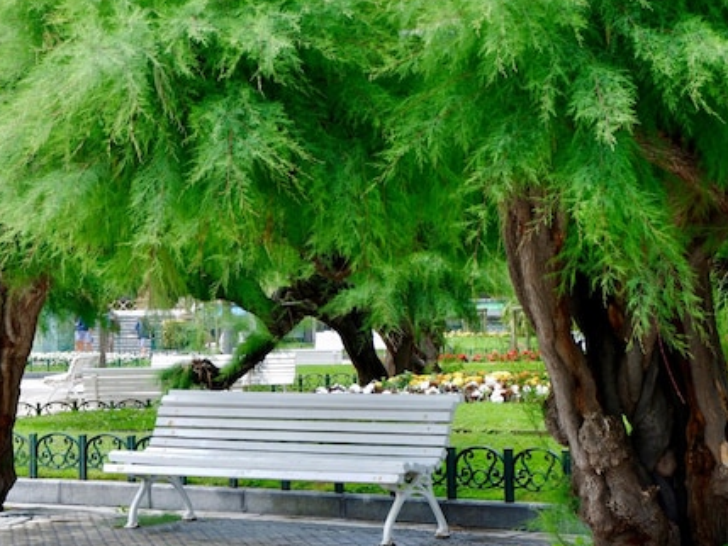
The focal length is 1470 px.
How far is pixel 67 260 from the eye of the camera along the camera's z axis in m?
10.0

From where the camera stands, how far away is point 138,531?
36.8 feet

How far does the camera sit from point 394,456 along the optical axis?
10.6m

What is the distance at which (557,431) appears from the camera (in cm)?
883

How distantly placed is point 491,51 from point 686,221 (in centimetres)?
205

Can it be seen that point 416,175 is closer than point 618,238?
No

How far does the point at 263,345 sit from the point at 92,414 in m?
2.91

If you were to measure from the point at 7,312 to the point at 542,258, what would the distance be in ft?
17.1

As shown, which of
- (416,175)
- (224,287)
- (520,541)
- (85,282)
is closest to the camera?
(416,175)

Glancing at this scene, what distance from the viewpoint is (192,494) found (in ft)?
41.5

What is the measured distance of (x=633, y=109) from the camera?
6.66 m

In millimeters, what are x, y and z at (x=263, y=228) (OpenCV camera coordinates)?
(-537, -241, 7875)

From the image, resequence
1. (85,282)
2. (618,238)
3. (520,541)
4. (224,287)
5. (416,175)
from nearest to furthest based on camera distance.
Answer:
(618,238), (416,175), (520,541), (85,282), (224,287)

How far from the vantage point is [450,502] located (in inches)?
442

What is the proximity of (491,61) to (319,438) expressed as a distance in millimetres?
5180

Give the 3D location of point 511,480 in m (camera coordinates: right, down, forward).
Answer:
(1.12, 1.57, 11.08)

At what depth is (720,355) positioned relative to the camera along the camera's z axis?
8702mm

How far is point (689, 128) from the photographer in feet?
22.1

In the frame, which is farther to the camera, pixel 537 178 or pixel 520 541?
pixel 520 541

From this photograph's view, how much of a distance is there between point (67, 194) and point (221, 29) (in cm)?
113

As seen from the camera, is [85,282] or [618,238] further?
[85,282]

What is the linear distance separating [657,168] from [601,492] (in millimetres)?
2246

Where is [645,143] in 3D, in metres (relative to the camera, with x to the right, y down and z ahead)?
(1.30, -0.60, 6.82)
